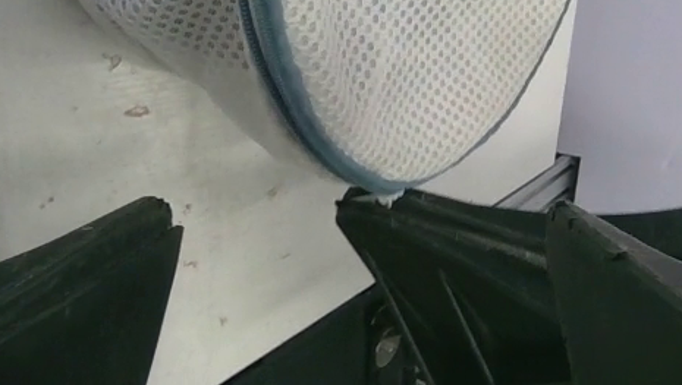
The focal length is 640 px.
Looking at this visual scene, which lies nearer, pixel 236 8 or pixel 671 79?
pixel 236 8

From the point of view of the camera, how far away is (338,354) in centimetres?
43.0

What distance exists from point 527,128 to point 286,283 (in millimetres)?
328

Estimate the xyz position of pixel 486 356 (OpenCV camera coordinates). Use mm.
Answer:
(50, 55, 218)

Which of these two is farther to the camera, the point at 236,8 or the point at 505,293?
the point at 505,293

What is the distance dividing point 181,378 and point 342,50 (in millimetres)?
216

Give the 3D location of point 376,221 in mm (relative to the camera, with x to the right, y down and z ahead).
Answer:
(12, 9, 206)

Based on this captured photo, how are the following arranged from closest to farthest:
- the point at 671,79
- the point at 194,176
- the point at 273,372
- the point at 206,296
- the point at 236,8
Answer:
the point at 236,8, the point at 194,176, the point at 206,296, the point at 273,372, the point at 671,79

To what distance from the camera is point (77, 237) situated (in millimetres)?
116

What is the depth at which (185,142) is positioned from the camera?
0.929 ft

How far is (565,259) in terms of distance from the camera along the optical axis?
126 millimetres

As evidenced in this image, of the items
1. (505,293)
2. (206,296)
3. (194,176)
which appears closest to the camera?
(505,293)

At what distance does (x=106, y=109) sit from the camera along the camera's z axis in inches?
9.76

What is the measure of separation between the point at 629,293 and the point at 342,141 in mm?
101

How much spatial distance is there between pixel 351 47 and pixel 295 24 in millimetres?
22

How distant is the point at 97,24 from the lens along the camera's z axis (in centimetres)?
23.2

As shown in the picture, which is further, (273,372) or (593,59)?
(593,59)

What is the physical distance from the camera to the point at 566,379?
0.673 ft

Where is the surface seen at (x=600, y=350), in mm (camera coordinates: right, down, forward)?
(44, 27, 106)

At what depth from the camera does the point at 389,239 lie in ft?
0.681

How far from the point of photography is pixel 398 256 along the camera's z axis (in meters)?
0.211
